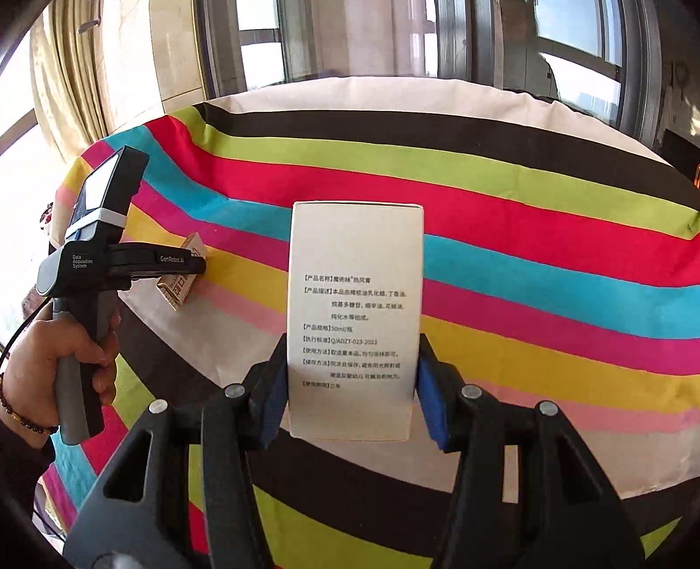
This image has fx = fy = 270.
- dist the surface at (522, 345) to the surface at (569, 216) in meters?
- 0.154 metres.
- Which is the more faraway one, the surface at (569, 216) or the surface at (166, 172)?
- The surface at (166, 172).
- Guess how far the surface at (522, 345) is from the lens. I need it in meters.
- 0.179 metres.
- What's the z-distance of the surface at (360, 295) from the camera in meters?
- 0.101 metres.
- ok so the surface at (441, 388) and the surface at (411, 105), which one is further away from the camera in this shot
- The surface at (411, 105).
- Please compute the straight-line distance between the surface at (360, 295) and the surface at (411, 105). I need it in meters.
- 0.254 metres.
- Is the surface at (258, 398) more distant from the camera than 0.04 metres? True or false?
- True.
